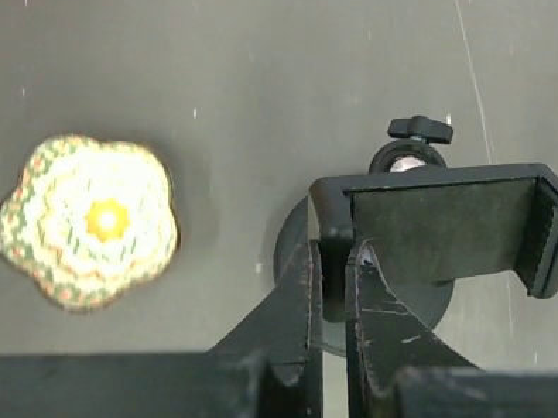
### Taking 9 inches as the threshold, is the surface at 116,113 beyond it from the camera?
yes

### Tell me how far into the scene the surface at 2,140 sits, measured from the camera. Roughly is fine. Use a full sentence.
The surface at 2,140 appears at a camera distance of 14 inches.

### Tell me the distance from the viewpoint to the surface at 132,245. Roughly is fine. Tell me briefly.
The surface at 132,245 is at a depth of 13 inches.

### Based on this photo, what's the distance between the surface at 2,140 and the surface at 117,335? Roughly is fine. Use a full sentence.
A string stretched from the surface at 2,140 to the surface at 117,335 would measure 5 inches.

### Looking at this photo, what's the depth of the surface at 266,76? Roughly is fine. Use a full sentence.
Relative to the camera, the surface at 266,76 sits at a depth of 14 inches.

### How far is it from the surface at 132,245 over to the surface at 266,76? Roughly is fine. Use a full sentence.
The vector from the surface at 132,245 to the surface at 266,76 has a length of 5 inches.

